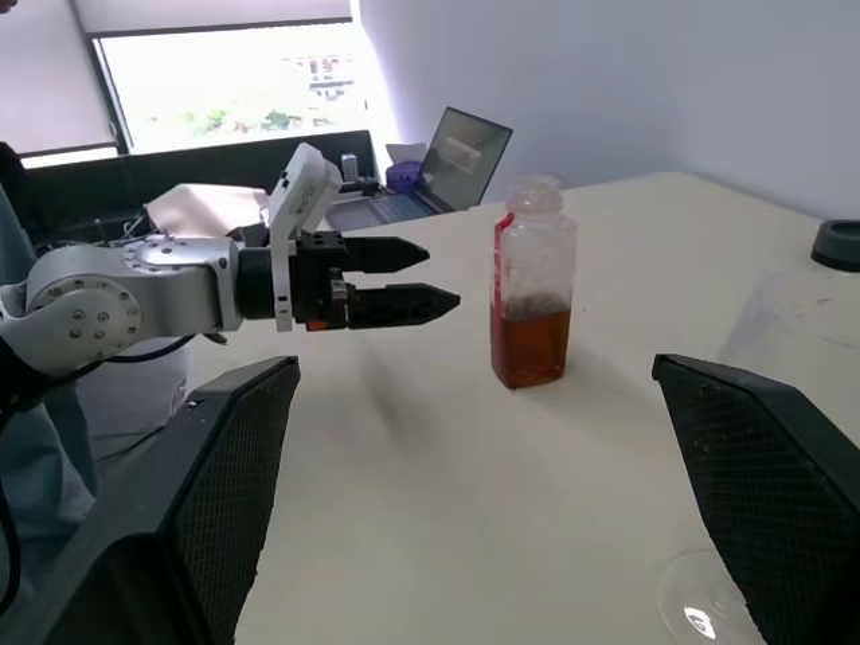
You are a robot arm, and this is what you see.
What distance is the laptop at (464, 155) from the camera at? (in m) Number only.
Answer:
1.073
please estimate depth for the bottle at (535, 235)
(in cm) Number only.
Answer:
35.0
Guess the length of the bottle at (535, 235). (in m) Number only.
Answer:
0.159
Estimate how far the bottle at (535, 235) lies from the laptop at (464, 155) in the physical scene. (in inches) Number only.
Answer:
30.6
